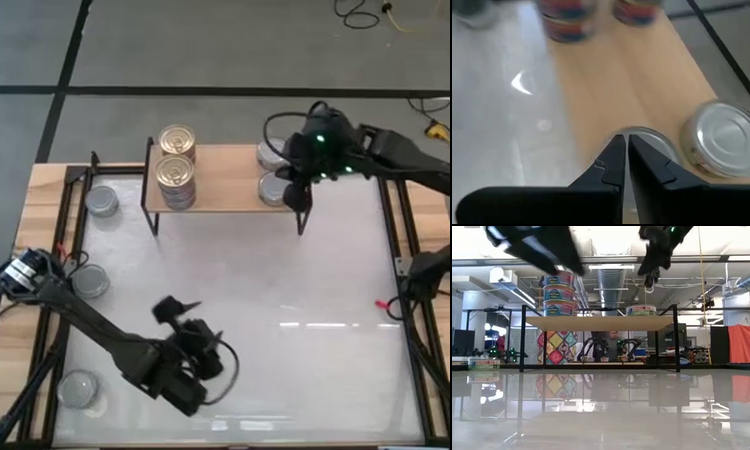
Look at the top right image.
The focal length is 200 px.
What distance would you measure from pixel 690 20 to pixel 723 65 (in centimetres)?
51.4

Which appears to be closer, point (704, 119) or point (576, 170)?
point (704, 119)

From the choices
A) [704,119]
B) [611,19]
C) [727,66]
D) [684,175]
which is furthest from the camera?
[727,66]

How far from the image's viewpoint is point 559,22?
26.5 centimetres

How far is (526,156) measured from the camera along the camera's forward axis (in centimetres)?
37.9

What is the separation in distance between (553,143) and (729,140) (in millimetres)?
293

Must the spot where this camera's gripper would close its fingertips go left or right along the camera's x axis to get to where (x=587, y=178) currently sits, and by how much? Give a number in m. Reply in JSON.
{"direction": "left", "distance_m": 0.020}

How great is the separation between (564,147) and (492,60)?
10.45 inches

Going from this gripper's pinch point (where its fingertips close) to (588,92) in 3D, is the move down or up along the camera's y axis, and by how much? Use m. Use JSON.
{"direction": "up", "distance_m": 0.044}

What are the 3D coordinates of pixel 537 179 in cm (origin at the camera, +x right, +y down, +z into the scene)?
(-11.1, 11.9, 36.2)

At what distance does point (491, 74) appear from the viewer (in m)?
0.45

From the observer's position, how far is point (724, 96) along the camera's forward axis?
1.45m

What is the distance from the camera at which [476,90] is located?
434mm

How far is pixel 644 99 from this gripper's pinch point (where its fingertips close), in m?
0.17

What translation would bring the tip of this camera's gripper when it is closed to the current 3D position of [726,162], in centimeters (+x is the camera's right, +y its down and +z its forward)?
(11.2, 3.3, 9.1)

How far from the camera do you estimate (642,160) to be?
0.251ft

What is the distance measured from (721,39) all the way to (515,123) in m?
1.87

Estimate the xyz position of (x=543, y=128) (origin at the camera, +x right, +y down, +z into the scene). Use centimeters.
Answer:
(-11.2, 3.2, 40.2)

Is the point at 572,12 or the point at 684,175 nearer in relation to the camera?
the point at 684,175

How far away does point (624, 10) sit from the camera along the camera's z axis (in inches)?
11.78

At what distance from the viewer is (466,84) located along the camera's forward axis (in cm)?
43.9

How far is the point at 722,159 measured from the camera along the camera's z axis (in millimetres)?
201

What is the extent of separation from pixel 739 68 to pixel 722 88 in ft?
0.90

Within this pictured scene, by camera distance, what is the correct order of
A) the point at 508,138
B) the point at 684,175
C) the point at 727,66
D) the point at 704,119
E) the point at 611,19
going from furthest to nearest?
the point at 727,66, the point at 508,138, the point at 611,19, the point at 704,119, the point at 684,175

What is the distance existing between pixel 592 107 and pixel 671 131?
0.337ft

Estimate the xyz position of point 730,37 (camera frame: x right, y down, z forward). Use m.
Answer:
(1.124, -0.644, 1.688)

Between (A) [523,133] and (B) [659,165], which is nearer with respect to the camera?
(B) [659,165]
